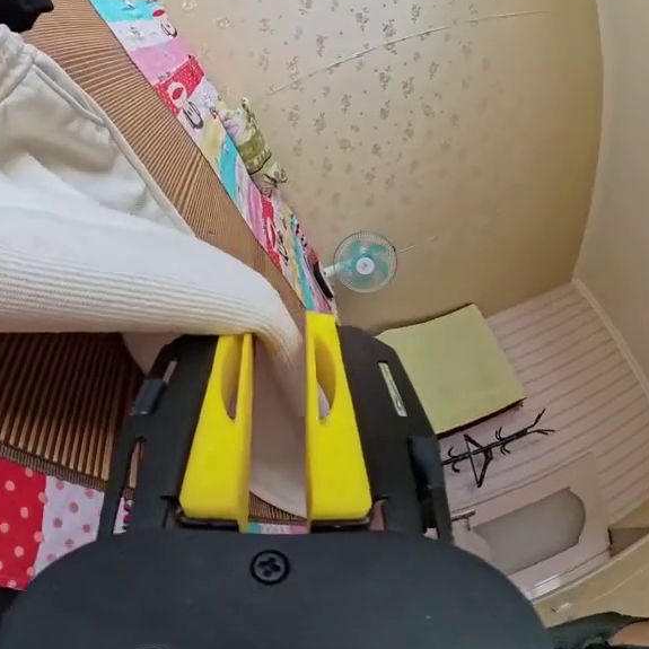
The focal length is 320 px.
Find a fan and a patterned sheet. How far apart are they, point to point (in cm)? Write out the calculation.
Fan: at (365, 261), depth: about 201.9 cm
Patterned sheet: at (173, 66), depth: about 98.2 cm
Offset in the image plane: about 115.4 cm
Depth offset = 201.9 - 98.2 = 103.7 cm
Total distance = sqrt(offset in the image plane^2 + depth offset^2) = sqrt(115.4^2 + 103.7^2) = 155.1 cm
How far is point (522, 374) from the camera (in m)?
2.591
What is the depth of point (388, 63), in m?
1.390
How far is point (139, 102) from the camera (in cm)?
66.0
